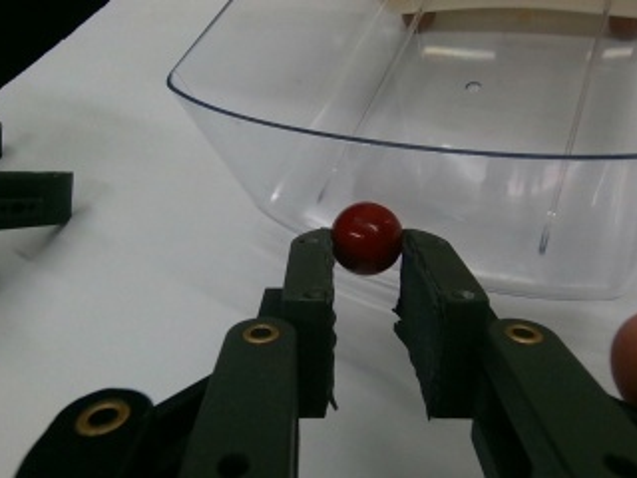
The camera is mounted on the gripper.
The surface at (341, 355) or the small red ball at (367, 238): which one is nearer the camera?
The small red ball at (367, 238).

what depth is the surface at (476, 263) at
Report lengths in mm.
144 mm.

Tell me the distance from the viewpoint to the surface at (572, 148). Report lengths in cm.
15.7 cm.

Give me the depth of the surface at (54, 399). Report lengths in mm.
156 mm.

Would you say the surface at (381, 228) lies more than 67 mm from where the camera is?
Yes.

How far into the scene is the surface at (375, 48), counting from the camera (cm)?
22.5 cm.

